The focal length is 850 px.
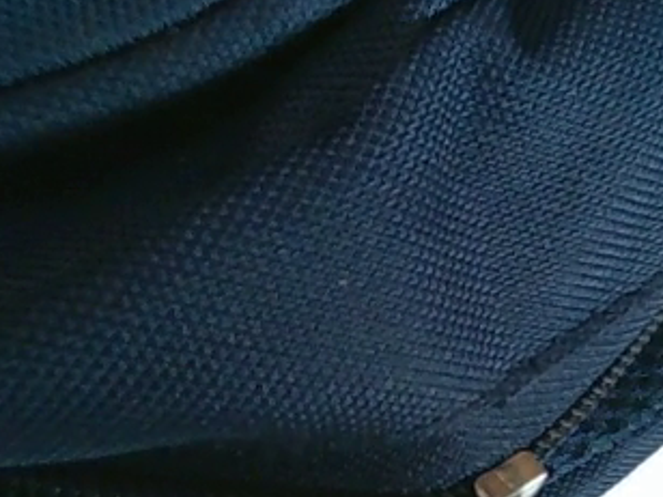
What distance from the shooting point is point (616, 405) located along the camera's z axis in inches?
3.45

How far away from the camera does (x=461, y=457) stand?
0.081 metres

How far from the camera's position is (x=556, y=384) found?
84mm

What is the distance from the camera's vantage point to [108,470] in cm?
8.2

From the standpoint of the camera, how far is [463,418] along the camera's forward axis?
80 millimetres

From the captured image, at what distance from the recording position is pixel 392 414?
7.7 centimetres

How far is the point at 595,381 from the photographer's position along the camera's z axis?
87mm

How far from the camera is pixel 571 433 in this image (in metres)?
0.086

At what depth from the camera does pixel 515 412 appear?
0.270ft
